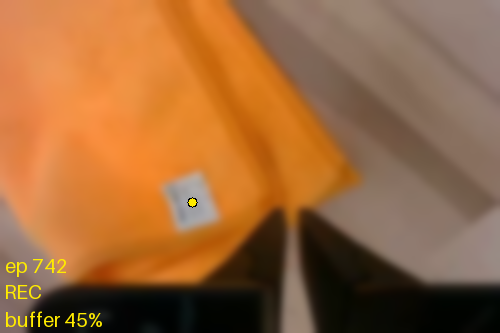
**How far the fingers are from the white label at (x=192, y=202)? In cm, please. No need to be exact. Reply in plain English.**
I'd put it at 6 cm.

